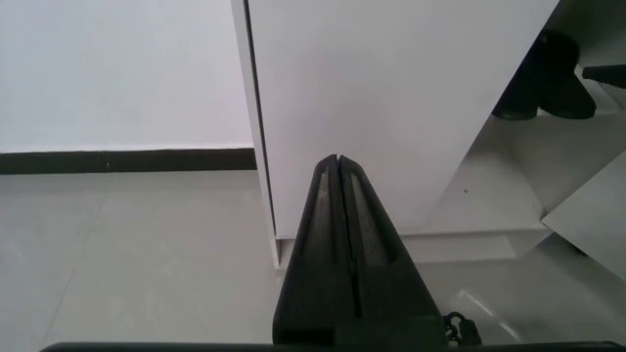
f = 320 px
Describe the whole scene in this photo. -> A black gripper points forward over a pale, shiny floor towards a white cabinet with an open door. Dark footwear sits on a shelf inside at the upper right. On the left is a white wall with a black strip along its base.
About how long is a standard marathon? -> About 42.2 km
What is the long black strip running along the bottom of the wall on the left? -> A baseboard
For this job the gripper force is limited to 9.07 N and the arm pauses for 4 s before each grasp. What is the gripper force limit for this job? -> The gripper force limit is 9.07 N.
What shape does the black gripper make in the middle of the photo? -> It tapers from a wide base to a narrow tip, like a tall, thin triangle.
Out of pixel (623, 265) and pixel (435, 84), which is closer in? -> Pixel (435, 84)
